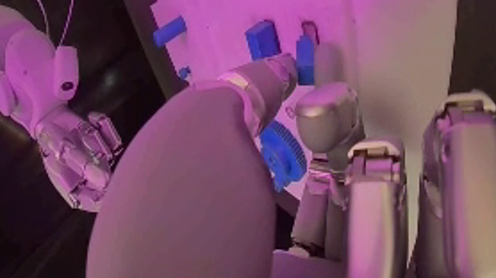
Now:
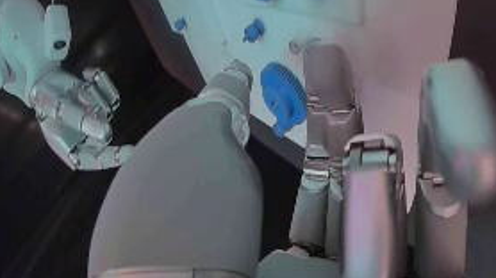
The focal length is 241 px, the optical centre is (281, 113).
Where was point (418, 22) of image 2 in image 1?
[410, 94]
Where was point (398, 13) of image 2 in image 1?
[391, 85]
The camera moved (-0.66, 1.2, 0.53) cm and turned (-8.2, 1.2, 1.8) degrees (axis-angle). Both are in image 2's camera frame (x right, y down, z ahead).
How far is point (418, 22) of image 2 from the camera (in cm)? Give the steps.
Same point in image 1: (410, 94)
Lens distortion: too large to triangulate
Estimated depth ≈ 11.4 cm
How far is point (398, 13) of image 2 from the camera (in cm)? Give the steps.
Same point in image 1: (391, 85)
Lens distortion: too large to triangulate
Estimated depth ≈ 12.0 cm
